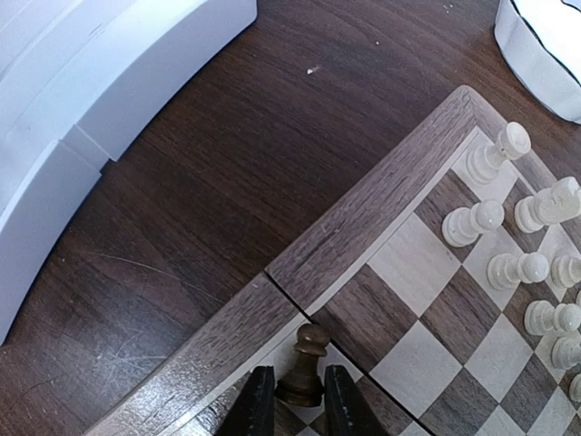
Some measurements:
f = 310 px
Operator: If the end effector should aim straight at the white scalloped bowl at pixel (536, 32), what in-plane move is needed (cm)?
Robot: Go 15.4 cm to the right and 14.3 cm up.
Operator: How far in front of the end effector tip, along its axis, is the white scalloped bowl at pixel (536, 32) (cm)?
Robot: Around 10.6 cm forward.
